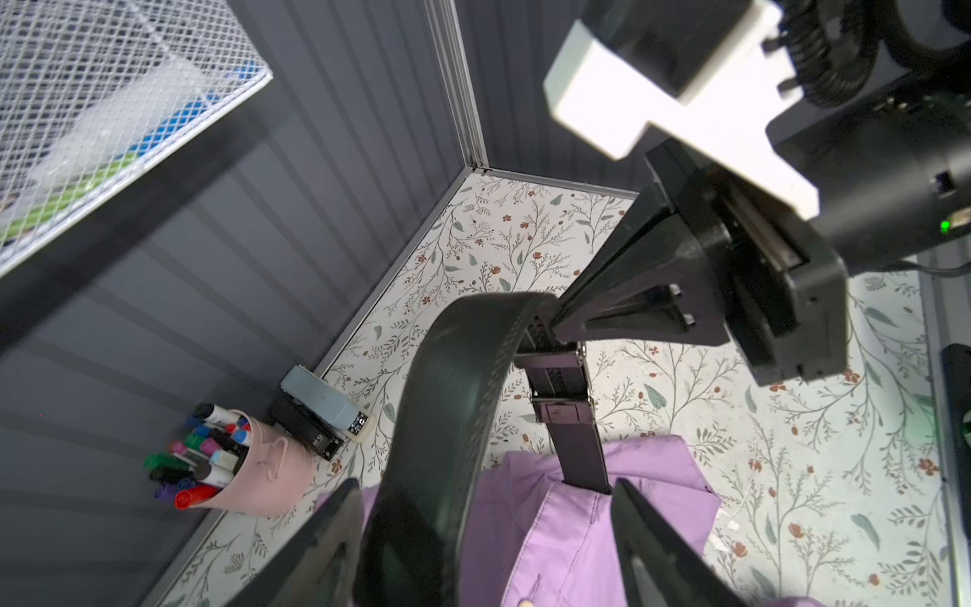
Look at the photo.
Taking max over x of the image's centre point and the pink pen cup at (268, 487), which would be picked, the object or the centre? the centre
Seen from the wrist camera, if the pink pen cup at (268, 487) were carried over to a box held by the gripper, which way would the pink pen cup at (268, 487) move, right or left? right
